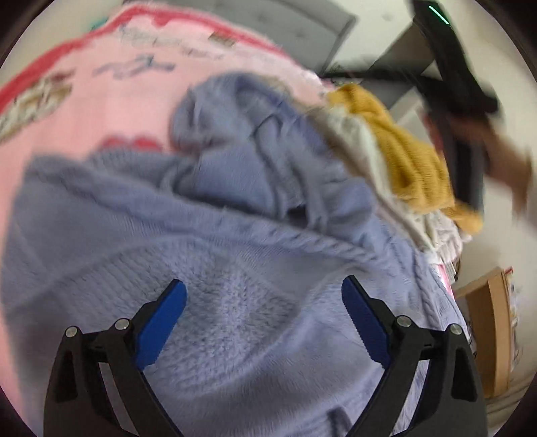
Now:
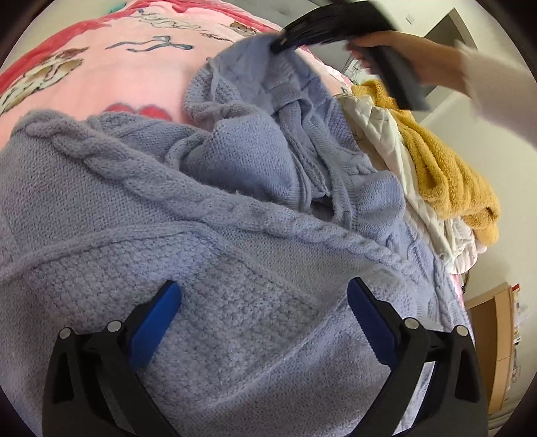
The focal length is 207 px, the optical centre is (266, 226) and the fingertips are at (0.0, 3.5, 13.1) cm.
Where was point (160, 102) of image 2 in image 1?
[150, 130]
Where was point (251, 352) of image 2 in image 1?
[248, 341]
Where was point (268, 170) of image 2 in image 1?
[248, 188]
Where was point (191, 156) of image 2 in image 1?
[182, 181]
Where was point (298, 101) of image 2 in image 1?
[274, 117]
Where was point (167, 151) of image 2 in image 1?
[161, 180]
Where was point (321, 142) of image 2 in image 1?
[295, 155]
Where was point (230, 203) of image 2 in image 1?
[218, 218]
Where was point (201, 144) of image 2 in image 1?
[190, 171]
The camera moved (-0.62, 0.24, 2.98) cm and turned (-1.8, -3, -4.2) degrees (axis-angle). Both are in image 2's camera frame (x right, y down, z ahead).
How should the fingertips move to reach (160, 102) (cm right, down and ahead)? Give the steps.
Match in image 1: (150, 130)
Lens distortion: too large to triangulate
Depth by eye ≈ 15.7 cm
Right of the camera ≈ -10.5 cm
Down from the camera ≈ -12.2 cm
From the fingertips = (right, down, depth) − fingertips = (-10.5, -12.2, 15.7) − (0.0, 3.5, 13.1) = (-10.5, -15.7, 2.6) cm
If I closed now, would that point be between the fingertips? no
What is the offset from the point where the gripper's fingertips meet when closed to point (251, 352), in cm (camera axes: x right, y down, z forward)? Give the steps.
Match in image 1: (248, 341)
Lens distortion: too large to triangulate
Depth by eye ≈ 8.9 cm
Right of the camera ≈ -0.7 cm
Down from the camera ≈ 6.3 cm
From the fingertips = (right, down, depth) − fingertips = (-0.7, 6.3, 8.9) − (0.0, 3.5, 13.1) = (-0.7, 2.8, -4.2) cm
If I closed now, would that point be between the fingertips? maybe
